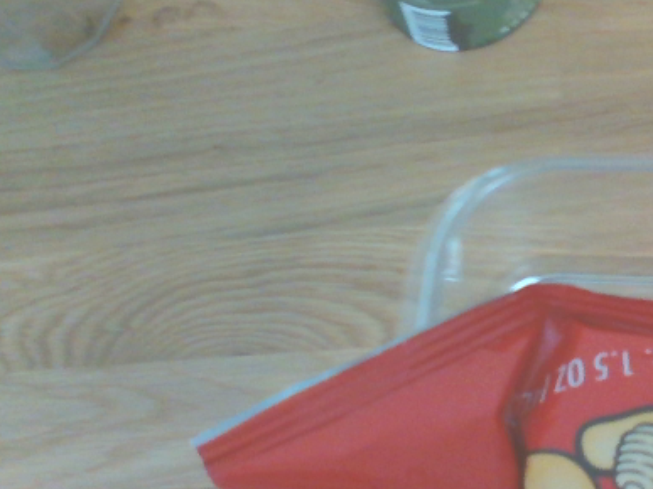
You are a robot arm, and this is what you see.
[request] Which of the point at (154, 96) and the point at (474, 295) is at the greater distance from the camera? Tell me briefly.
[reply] Farther: the point at (154, 96)
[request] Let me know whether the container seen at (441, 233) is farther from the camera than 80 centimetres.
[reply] No.
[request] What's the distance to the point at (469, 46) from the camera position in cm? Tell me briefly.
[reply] I'd say 42.2 centimetres.
